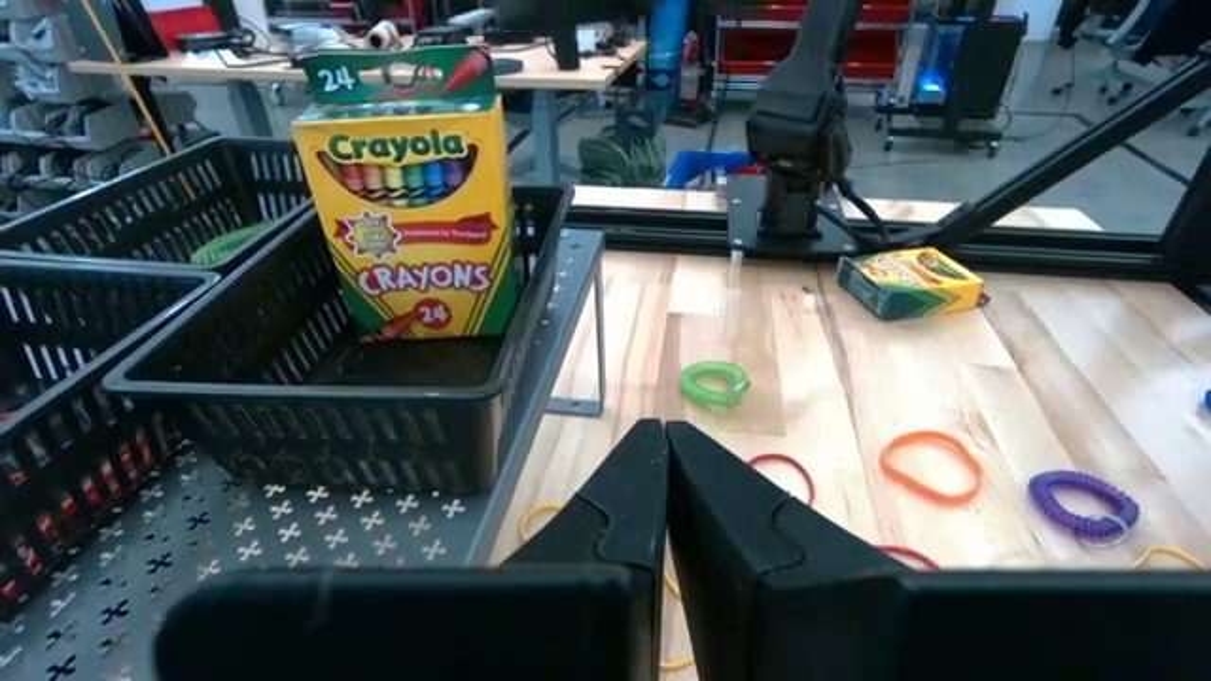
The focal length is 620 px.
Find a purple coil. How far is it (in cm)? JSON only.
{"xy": [1094, 528], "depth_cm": 34.2}
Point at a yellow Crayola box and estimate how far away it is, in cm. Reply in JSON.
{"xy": [402, 133], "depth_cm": 21.9}
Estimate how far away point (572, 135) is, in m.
2.891
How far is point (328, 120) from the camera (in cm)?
21.8
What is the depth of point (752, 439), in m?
0.414
